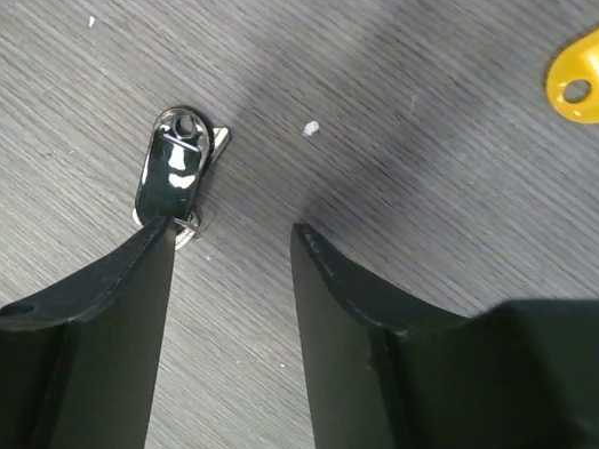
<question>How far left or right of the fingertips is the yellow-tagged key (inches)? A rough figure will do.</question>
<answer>Right 3 inches.</answer>
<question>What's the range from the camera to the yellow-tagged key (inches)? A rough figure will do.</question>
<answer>~4 inches.</answer>
